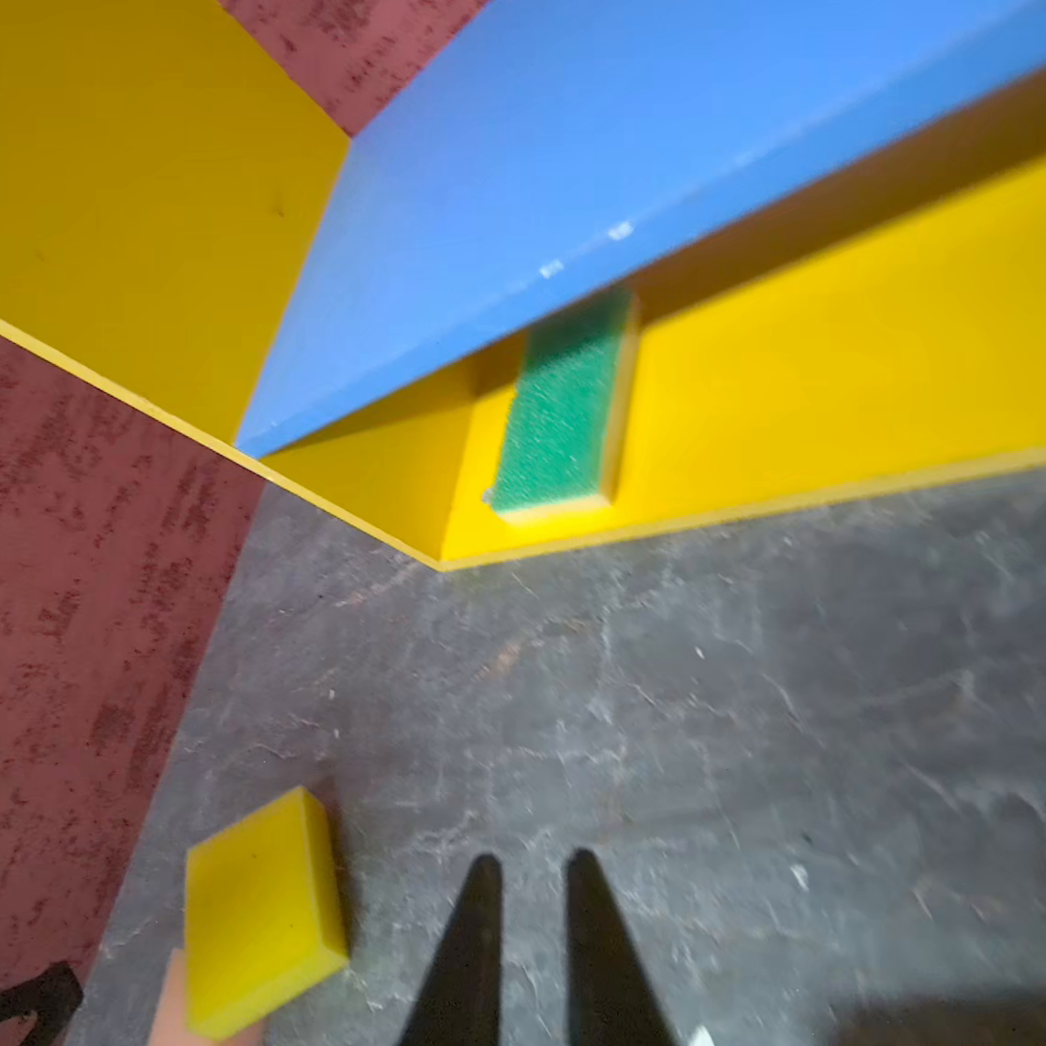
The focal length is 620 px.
Input: Looking at this image, is the green sponge at (568, 406) placed to the right or the left of the smooth yellow sponge at (263, 896)?
A: right
B: left
Output: A
Input: Hey, can you tell me if the smooth yellow sponge at (263, 896) is narrower than 13 cm?
A: No
B: Yes
Output: B
Input: Which way does the smooth yellow sponge at (263, 896) have to go in the picture to reach the green sponge at (568, 406)? Up or down?
A: down
B: up
Output: B
